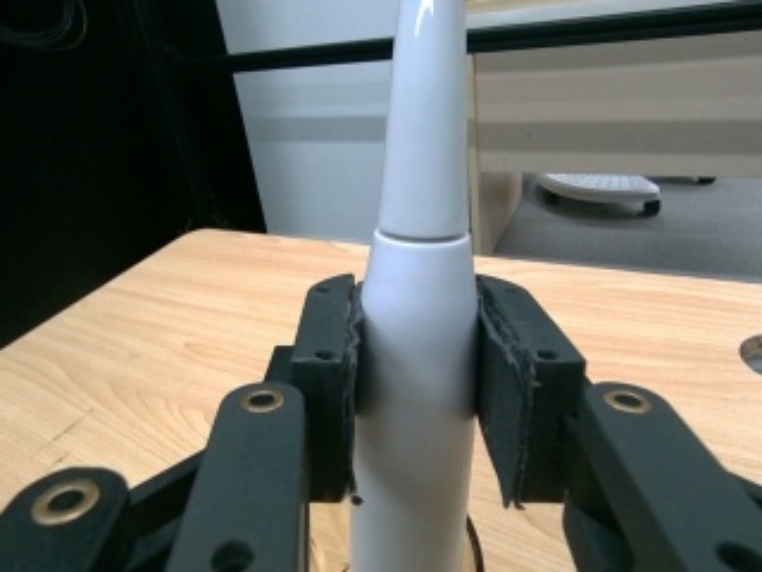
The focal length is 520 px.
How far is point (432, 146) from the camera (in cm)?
8.6
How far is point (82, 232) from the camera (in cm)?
129.3
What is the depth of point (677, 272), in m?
1.367
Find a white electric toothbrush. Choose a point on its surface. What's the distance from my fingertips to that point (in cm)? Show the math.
Where the fingertips would meet: at (409, 316), depth: about 11.2 cm
White electric toothbrush: at (420, 299), depth: about 8.9 cm
Forward = object depth - fingertip depth = 8.9 - 11.2 = -2.3 cm
Right of the fingertips: about 0.0 cm
Down from the fingertips: about -0.4 cm
Distance = sqrt(forward^2 + right^2 + down^2) = sqrt((-2.3)^2 + 0.0^2 + (-0.4)^2) = 2.3 cm
